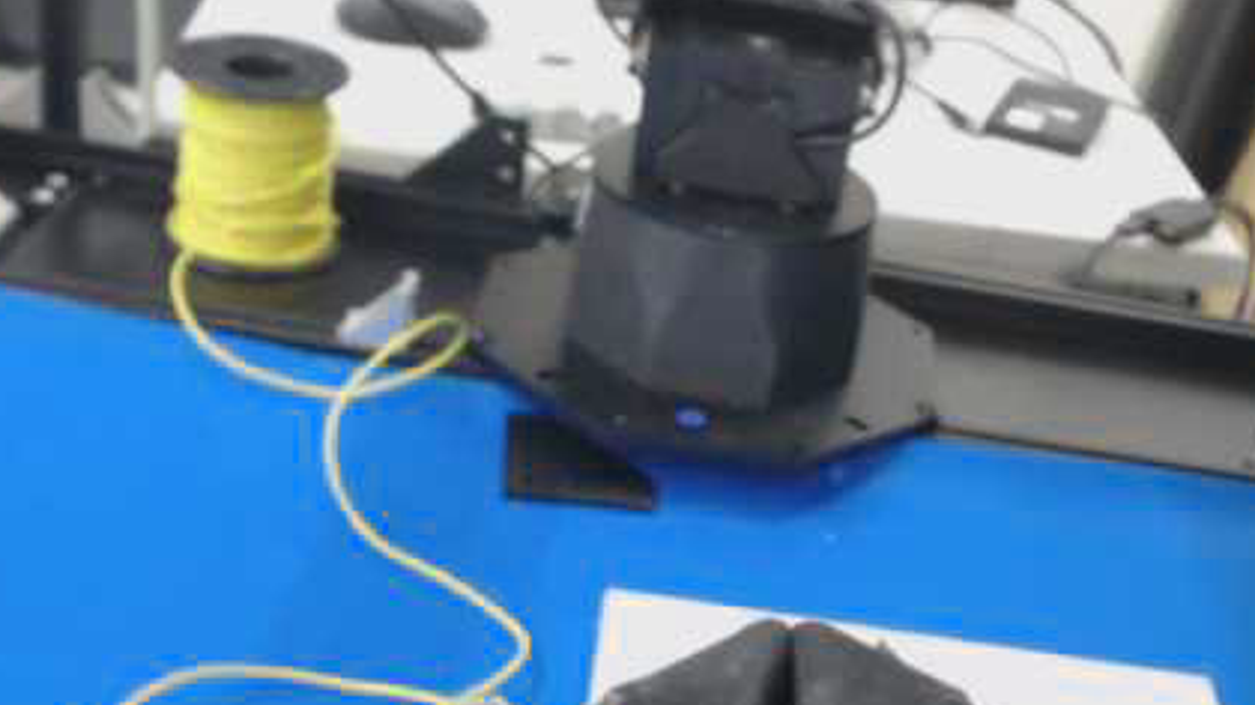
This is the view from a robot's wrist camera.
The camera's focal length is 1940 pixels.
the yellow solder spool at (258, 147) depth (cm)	77.6
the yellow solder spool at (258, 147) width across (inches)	2.5
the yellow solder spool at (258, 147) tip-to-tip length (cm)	10.0
